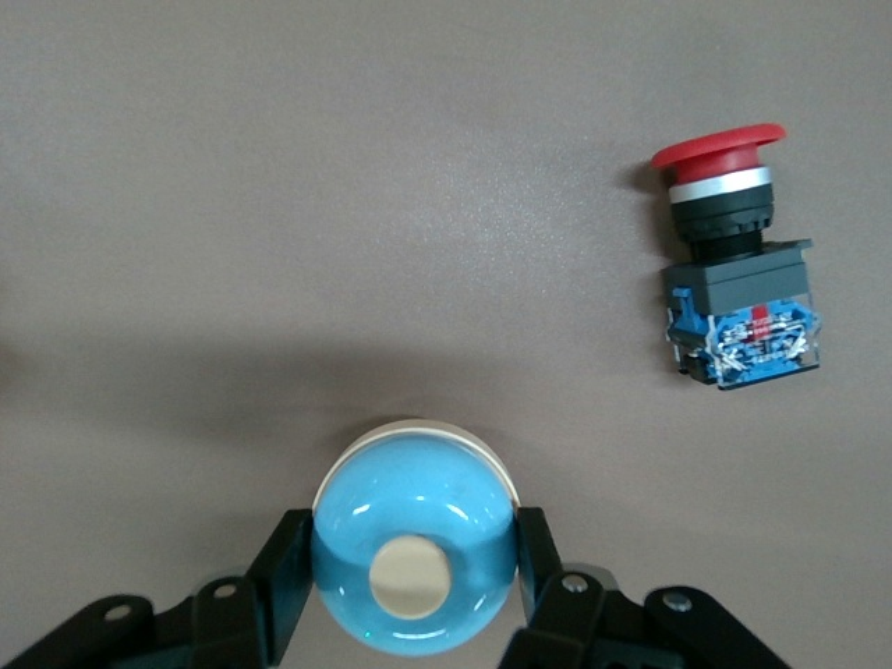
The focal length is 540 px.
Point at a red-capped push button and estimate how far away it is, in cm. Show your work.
Position in the image: (726, 152)
Opposite edges: (715, 134), (724, 174)
Span in the image = √((724 - 715)² + (174 - 134)²) = 41 px
Actual span ≈ 1.2 cm
Depth = focal length · actual span / span in the image = 540 · 1.2 / 41 = 15.8 cm
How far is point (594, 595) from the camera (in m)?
0.109
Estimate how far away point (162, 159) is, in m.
0.176
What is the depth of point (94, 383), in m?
0.182
